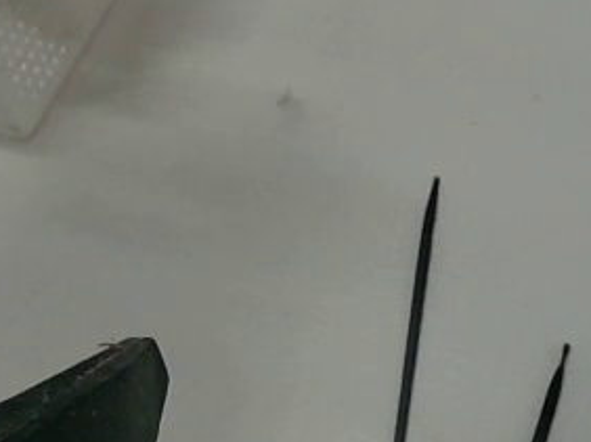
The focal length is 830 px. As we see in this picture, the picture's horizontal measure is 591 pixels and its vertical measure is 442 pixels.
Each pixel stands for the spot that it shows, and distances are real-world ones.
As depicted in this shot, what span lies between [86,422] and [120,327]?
1.021ft

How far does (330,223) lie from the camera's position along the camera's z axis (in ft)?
1.416

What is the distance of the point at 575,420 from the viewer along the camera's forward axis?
35.1 cm

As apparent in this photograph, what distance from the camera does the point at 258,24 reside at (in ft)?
1.705

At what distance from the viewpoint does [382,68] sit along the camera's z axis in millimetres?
480

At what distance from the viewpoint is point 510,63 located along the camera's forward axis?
0.463 meters

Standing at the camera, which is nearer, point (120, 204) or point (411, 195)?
point (411, 195)

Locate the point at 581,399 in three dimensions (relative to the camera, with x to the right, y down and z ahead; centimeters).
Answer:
(12.8, 8.0, 35.4)

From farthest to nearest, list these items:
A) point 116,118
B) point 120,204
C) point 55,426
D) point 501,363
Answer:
point 116,118 > point 120,204 > point 501,363 > point 55,426

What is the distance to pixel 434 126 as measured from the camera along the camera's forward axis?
0.450 meters

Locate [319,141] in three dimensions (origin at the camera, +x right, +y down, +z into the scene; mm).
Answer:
(14, -44, 462)

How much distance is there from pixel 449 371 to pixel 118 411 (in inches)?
10.46

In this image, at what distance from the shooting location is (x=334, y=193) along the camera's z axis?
441mm

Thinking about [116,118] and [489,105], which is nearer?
[489,105]

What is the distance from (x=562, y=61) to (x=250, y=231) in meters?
0.199

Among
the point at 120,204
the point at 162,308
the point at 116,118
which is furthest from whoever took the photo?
the point at 116,118

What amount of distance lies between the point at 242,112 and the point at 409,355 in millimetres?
182

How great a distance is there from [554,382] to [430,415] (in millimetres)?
58

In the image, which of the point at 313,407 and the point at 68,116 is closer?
the point at 313,407

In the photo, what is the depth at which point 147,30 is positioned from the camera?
0.536 metres

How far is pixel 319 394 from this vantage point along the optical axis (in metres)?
0.384

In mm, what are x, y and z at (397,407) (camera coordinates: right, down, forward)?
(47, 85, 372)

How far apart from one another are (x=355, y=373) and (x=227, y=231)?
0.108 m
